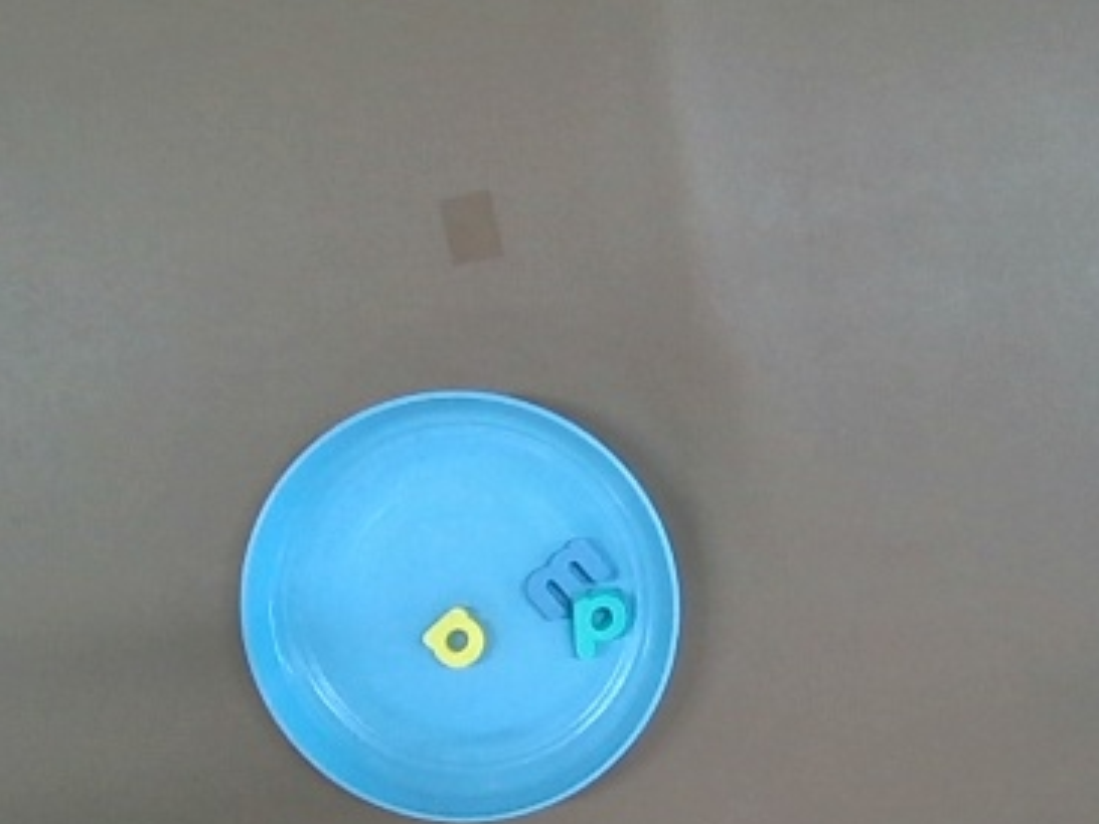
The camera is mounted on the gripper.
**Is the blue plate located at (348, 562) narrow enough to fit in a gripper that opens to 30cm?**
Yes

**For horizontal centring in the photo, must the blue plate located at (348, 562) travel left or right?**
right

